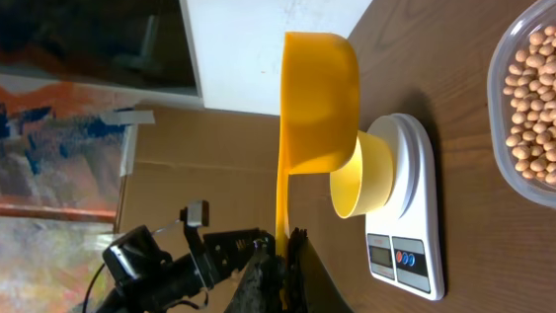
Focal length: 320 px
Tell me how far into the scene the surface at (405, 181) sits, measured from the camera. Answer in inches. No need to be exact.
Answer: Roughly 14 inches
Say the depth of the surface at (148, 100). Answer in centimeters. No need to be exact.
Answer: Roughly 117 centimeters
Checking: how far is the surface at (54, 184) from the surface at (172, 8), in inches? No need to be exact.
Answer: Roughly 31 inches
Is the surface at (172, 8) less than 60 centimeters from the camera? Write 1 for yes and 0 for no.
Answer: 0
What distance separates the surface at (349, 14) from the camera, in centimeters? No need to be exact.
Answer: Roughly 63 centimeters
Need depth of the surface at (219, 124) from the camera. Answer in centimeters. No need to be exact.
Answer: Roughly 120 centimeters
